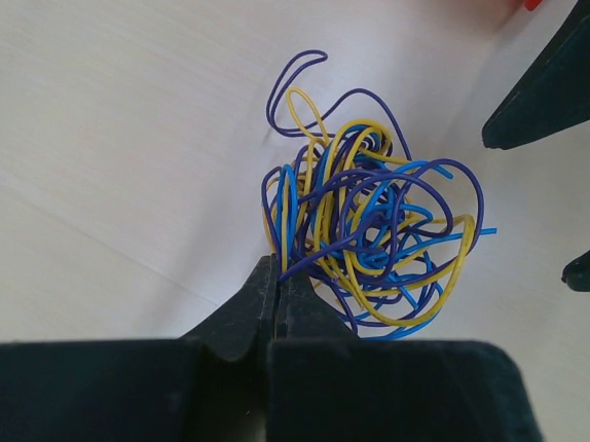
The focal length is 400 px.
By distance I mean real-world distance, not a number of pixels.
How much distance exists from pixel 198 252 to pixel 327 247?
126 millimetres

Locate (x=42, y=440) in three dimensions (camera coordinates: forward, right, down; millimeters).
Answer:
(30, -19, 17)

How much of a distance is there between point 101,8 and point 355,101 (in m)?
0.163

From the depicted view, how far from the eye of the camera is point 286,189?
0.444ft

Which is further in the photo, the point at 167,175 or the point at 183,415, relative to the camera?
the point at 167,175

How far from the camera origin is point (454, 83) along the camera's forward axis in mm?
244

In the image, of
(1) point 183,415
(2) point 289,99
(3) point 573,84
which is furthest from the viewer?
(2) point 289,99

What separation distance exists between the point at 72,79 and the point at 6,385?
252mm

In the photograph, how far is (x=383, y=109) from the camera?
0.242m

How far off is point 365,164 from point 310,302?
2.54 inches

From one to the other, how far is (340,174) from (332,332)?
2.43 inches

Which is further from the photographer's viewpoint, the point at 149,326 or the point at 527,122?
the point at 149,326

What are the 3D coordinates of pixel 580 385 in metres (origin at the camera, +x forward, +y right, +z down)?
(0.235, 0.170, 0.098)

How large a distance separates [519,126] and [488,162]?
0.329ft

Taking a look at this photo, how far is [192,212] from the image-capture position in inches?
9.26

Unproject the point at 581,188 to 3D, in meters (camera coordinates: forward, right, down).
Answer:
(0.242, 0.175, -0.020)

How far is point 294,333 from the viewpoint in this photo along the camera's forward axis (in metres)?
0.080

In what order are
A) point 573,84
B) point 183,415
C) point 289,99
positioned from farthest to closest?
point 289,99 → point 573,84 → point 183,415

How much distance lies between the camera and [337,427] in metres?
0.030

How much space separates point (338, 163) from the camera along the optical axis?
0.464ft

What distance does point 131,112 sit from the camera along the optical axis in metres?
0.238

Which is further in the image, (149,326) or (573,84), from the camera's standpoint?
(149,326)

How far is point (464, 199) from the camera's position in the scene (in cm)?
24.0
